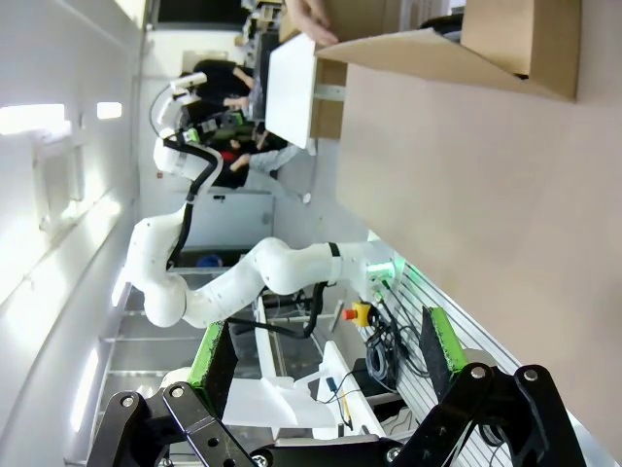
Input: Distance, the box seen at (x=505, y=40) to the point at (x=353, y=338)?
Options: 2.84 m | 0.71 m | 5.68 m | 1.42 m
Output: 2.84 m
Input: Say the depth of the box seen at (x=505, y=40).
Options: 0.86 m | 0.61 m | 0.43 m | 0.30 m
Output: 0.30 m
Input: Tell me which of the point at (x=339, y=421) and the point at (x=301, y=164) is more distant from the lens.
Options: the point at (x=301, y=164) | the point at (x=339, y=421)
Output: the point at (x=301, y=164)
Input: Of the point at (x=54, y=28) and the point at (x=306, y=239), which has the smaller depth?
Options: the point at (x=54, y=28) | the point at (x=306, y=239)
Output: the point at (x=54, y=28)
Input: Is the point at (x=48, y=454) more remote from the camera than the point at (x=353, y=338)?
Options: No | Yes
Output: No
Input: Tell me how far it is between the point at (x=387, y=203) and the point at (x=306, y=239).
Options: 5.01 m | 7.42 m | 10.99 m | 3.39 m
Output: 3.39 m
